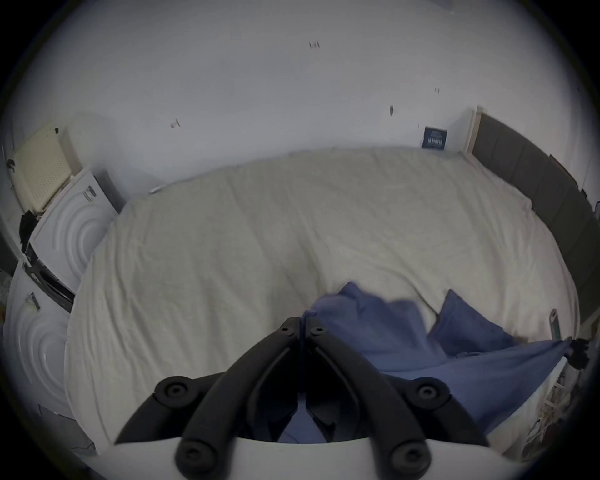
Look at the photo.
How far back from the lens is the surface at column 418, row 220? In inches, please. Roughly 14 inches
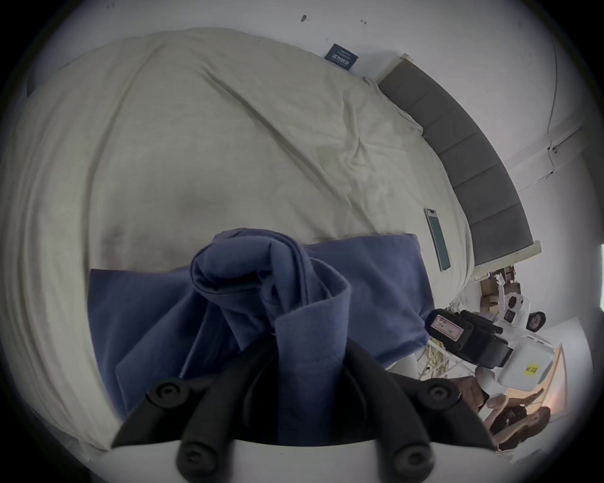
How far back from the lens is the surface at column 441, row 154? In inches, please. Roughly 22 inches
